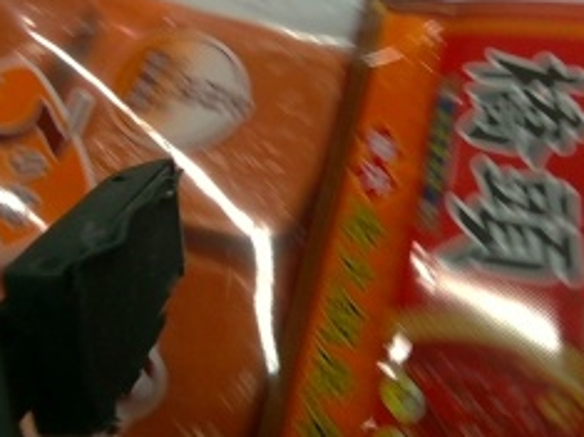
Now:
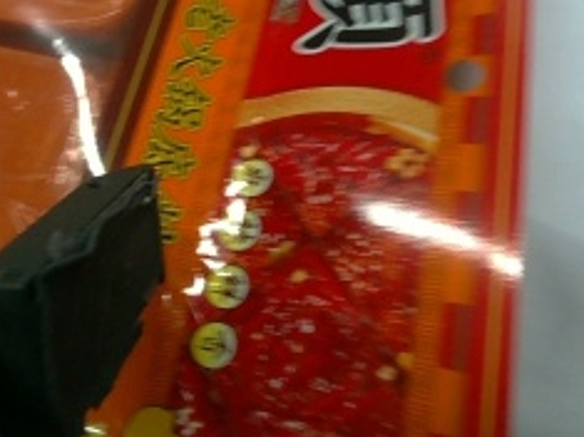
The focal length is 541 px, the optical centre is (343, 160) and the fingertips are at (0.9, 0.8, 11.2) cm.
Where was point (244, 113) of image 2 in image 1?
[396, 330]
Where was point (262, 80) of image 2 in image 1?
[407, 293]
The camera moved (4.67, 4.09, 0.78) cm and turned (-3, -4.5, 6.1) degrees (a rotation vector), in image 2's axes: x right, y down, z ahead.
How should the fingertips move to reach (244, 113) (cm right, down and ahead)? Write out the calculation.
In image 1: (396, 330)
Lens distortion: small
Without the rotation = (396, 330) rotated by (3, 4.5, -6.1) degrees = (454, 292)
Shift in x = 454 − 244 = 210 px
Pixels from centre = 454 − 343 = 111 px
Depth = (focal length × move right − pixels from centre × move ahead) / shift = (541 × 4.67 − 111 × 0.78) / 210 = (2526.47 − 86.58) / 210 = 2439.89 / 210 = 11.6 cm
Right of the camera = (x − centre x) × depth / focal length = (244 − 343) × 11.6 / 541 = -2.1 cm
Down from the camera = (y − centre y) × depth / focal length = (113 − 160) × 11.6 / 541 = -1.0 cm
Offset = (right, down, depth) − fingertips = (-2.1, -1.0, 11.6) − (0.9, 0.8, 11.2) = (-3.0, -1.8, 0.4) cm
Between the fingers? maybe
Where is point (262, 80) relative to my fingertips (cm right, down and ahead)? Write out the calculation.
In image 1: (407, 293)
Lens distortion: small
Without the rotation = (407, 293) rotated by (3, 4.5, -6.1) degrees = (462, 255)
Shift in x = 462 − 262 = 200 px
Pixels from centre = 462 − 343 = 119 px
Depth = (focal length × move right − pixels from centre × move ahead) / shift = (541 × 4.67 − 119 × 0.78) / 200 = (2526.47 − 92.82) / 200 = 2433.65 / 200 = 12.2 cm
Right of the camera = (x − centre x) × depth / focal length = (262 − 343) × 12.2 / 541 = -1.8 cm
Down from the camera = (y − centre y) × depth / focal length = (80 − 160) × 12.2 / 541 = -1.8 cm
Offset = (right, down, depth) − fingertips = (-1.8, -1.8, 12.2) − (0.9, 0.8, 11.2) = (-2.7, -2.6, 1.0) cm
Between the fingers? no
